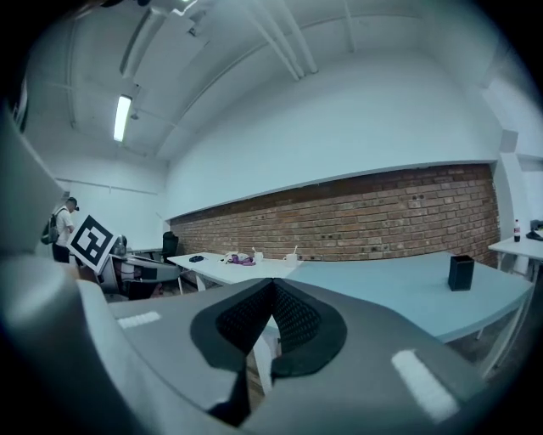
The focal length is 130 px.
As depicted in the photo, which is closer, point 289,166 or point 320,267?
point 320,267

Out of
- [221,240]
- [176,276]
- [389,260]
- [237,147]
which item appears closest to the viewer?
[176,276]

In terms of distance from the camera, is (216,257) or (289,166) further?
(216,257)

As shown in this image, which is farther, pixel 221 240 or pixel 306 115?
pixel 221 240

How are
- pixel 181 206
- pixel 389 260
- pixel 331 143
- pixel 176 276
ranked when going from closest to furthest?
pixel 176 276, pixel 389 260, pixel 331 143, pixel 181 206

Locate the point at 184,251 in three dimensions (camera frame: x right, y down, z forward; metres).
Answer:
(-1.784, 0.711, 2.248)

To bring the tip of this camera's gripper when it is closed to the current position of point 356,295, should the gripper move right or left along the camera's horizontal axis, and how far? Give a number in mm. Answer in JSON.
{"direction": "right", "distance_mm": 344}

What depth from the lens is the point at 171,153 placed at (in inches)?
99.74

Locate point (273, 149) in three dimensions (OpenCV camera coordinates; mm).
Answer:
(6, -634, 1141)

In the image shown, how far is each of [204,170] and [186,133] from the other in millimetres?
1277

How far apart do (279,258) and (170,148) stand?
340.9 centimetres

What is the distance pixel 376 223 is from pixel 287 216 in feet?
2.432

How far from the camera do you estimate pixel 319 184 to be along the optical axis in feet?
3.429

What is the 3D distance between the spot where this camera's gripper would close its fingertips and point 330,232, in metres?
0.994

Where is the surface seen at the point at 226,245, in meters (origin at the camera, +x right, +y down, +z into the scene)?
(-0.604, 0.378, 1.579)

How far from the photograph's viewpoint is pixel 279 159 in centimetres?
110.6

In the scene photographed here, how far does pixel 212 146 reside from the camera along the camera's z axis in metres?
1.690

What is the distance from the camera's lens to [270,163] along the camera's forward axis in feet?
3.787

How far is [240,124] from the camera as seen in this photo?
1408 mm

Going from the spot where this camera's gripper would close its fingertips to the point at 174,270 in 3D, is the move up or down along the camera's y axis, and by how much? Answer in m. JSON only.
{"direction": "down", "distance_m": 0.043}

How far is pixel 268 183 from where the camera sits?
115.2 centimetres

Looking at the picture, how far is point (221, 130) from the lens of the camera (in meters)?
1.620

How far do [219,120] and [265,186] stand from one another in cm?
157.7

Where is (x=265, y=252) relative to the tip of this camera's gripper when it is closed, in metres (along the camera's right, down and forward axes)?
(-0.072, 0.314, 1.169)

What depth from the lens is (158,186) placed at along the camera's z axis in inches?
104.53

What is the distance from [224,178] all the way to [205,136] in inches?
44.64

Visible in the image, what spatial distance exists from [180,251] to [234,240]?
1810mm
